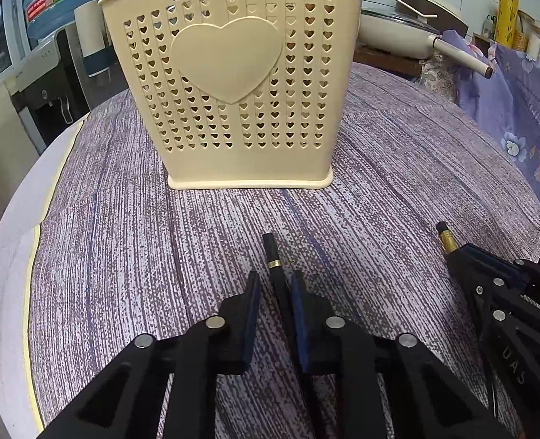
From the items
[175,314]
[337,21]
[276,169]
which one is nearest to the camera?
[337,21]

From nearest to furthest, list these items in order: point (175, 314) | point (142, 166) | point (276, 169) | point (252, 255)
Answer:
point (175, 314)
point (252, 255)
point (276, 169)
point (142, 166)

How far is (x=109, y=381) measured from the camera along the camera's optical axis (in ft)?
0.15

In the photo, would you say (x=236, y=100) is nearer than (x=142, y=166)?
Yes

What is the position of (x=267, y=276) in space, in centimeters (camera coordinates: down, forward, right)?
(3.2, 13.2, -0.2)

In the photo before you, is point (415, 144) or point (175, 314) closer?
point (175, 314)

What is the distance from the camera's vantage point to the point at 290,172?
0.16 metres

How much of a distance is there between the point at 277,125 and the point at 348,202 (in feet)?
0.24

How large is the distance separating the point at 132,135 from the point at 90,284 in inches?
7.71

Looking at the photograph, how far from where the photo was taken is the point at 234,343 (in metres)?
0.07

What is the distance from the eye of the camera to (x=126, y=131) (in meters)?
0.26

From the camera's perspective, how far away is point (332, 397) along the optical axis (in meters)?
0.09

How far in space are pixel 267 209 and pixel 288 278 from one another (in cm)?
5.2

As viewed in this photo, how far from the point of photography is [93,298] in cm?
12.2

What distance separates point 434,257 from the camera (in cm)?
13.0

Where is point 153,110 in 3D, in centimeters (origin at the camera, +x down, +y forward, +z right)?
(-6.7, 12.3, -7.3)

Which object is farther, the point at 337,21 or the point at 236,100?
the point at 236,100

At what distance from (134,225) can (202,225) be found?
0.189ft

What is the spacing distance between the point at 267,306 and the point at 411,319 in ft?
0.27

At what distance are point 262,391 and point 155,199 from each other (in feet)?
0.51

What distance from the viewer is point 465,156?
7.78 inches

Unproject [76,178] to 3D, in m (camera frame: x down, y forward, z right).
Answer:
(-0.047, 0.204, -0.225)

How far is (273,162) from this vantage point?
158mm
